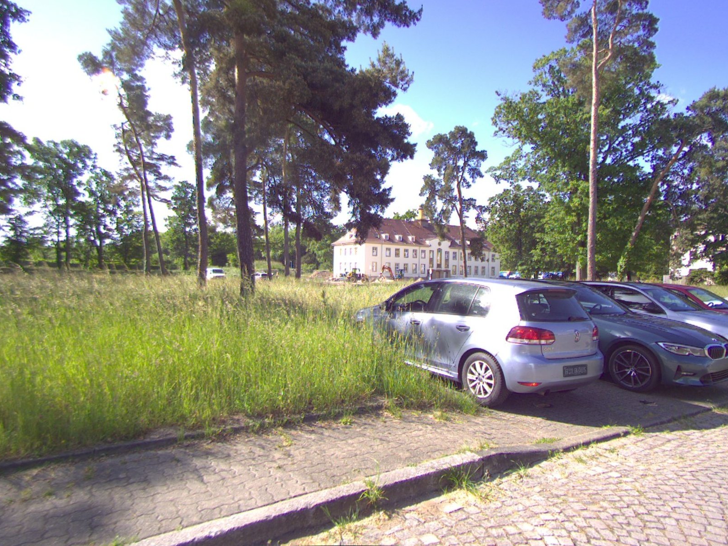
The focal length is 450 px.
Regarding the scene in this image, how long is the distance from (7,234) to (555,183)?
286ft

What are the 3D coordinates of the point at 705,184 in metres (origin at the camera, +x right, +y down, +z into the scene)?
(32.31, -8.12, 43.58)

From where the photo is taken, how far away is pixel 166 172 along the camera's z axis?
168 feet

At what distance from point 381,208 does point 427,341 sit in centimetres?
625

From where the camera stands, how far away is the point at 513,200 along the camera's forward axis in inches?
3110

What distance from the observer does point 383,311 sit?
6.15 m

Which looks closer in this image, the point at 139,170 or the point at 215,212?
the point at 139,170

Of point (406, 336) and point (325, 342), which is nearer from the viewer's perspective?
point (325, 342)

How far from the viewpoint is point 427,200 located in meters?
61.4

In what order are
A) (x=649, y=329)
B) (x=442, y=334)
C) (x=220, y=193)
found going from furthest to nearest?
(x=220, y=193) > (x=649, y=329) > (x=442, y=334)

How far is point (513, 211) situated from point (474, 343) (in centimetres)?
7621

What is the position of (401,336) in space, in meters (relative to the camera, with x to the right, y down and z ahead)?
(0.47, 0.77, 5.71)

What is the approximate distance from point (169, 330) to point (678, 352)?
6307 mm

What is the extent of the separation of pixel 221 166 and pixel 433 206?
56.5 metres

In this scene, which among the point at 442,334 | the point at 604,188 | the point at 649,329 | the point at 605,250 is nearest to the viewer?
the point at 442,334

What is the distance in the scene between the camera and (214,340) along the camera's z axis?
16.1ft

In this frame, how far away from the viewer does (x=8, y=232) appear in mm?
76329

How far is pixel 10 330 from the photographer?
13.6 feet

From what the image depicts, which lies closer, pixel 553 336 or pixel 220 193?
pixel 553 336

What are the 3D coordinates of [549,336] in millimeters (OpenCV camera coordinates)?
(2095, 695, 5123)

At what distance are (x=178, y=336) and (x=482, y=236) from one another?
60.6 metres

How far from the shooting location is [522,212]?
77.4 meters

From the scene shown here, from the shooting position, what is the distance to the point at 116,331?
14.4ft
